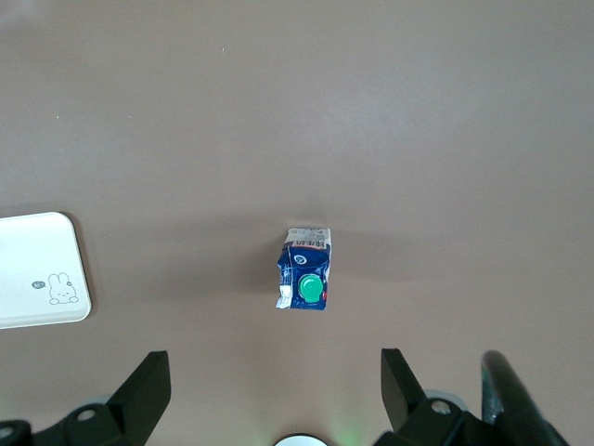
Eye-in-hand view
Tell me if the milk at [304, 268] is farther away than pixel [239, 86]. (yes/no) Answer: No.
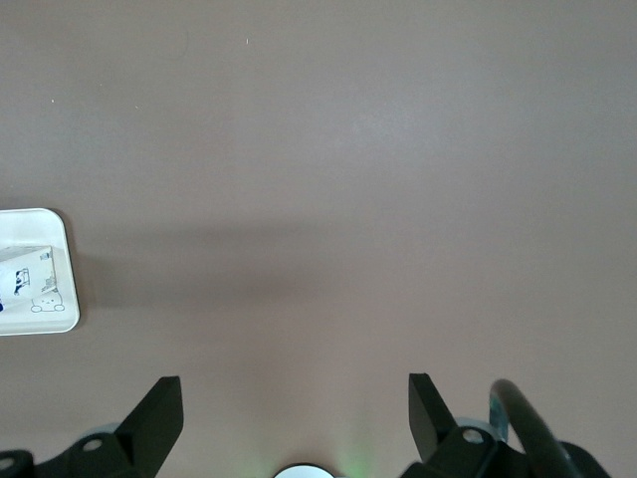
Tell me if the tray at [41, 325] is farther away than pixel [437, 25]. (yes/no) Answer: Yes.
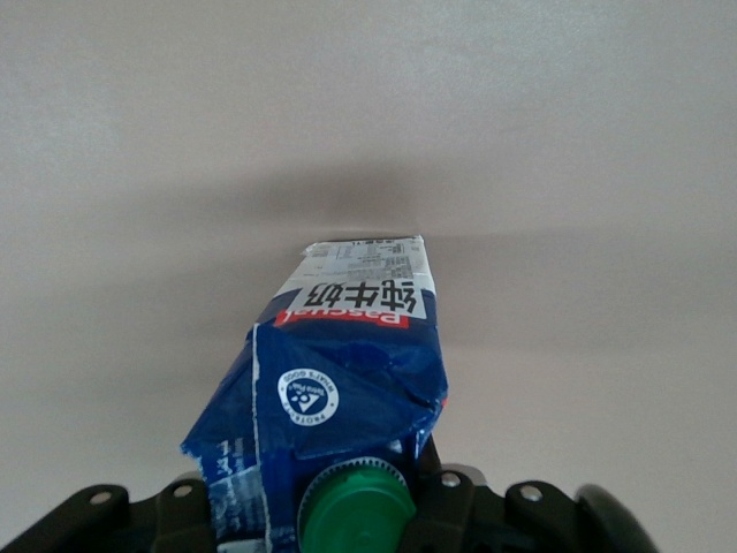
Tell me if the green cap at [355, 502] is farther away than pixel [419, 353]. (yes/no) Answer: No.
